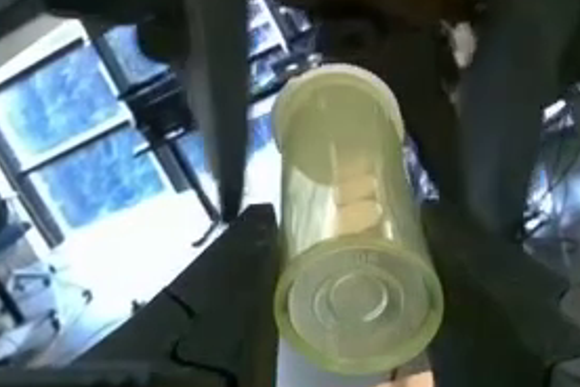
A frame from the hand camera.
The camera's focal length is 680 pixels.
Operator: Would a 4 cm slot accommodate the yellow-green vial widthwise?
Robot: yes
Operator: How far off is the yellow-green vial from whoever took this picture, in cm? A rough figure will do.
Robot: roughly 9 cm
